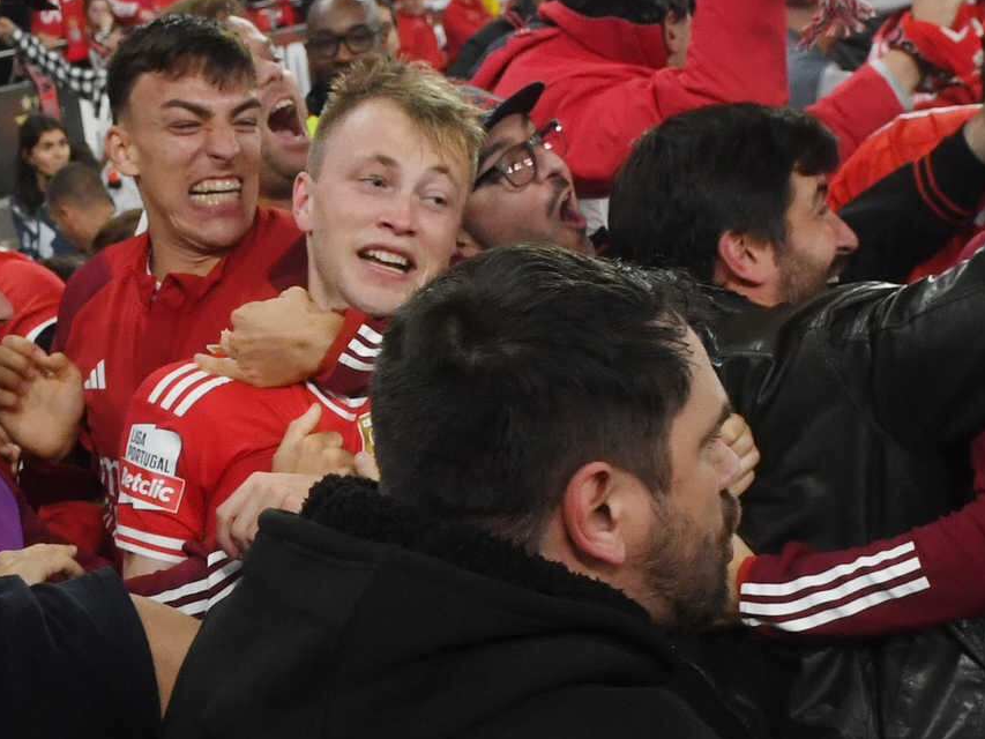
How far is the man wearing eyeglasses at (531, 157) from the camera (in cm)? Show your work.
Endpoints: (533, 81), (533, 243)
Actual span ≈ 25.4 cm
Span in the image = 243 − 81 = 162 px
Focal length ≈ 1660 px
Depth = focal length × actual span ÷ span in the image = 1660 × 25.4 ÷ 162 = 260.3 cm
